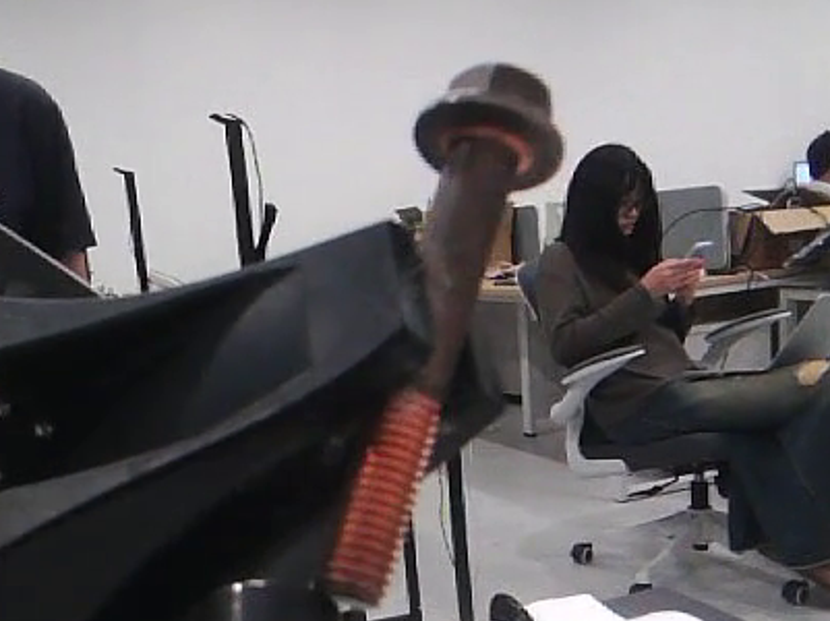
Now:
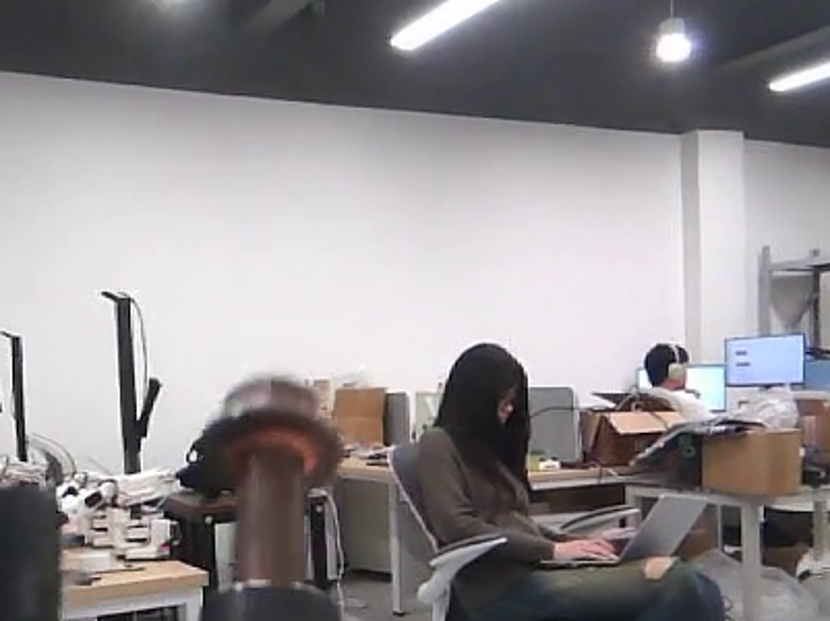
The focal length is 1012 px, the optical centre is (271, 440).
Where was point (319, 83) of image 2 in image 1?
out of view
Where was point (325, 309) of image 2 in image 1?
hidden
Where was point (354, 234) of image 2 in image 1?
[476, 34]
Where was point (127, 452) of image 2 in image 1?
hidden
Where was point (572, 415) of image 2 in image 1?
[720, 216]
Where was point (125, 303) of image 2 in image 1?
[235, 125]
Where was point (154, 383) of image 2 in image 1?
[270, 209]
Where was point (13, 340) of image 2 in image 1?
[126, 175]
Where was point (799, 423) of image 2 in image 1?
out of view
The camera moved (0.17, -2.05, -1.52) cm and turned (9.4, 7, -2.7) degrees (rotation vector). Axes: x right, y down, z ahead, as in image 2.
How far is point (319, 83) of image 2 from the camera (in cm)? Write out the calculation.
Same point in image 1: out of view, so can't triangulate
Depth: about 521.8 cm
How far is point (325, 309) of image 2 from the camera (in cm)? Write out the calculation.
Same point in image 1: hidden, so can't triangulate
Depth: about 518.1 cm
